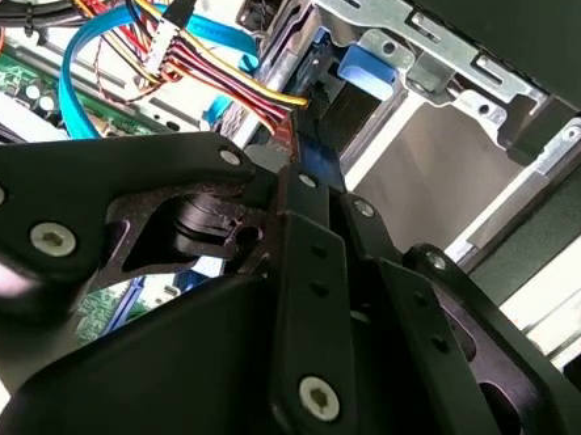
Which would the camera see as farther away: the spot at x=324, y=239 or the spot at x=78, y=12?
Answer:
spot at x=78, y=12
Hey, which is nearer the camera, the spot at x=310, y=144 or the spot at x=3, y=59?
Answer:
spot at x=310, y=144
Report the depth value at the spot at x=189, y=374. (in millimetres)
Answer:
69
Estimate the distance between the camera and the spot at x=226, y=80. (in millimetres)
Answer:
153
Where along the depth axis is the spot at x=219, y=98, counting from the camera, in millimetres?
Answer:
243
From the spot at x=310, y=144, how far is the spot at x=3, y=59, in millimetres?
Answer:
234
